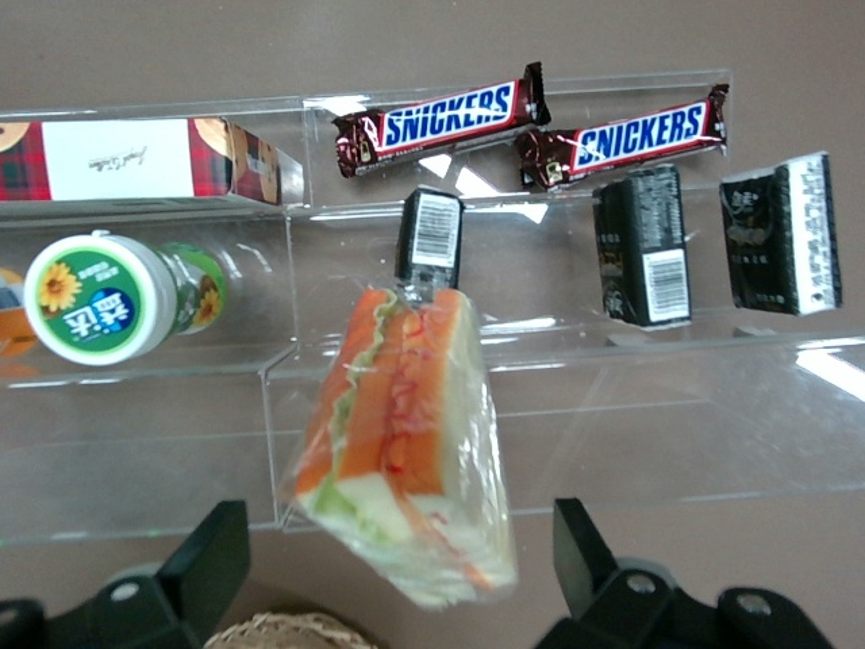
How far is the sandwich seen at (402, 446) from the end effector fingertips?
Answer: The gap is 0.8in.
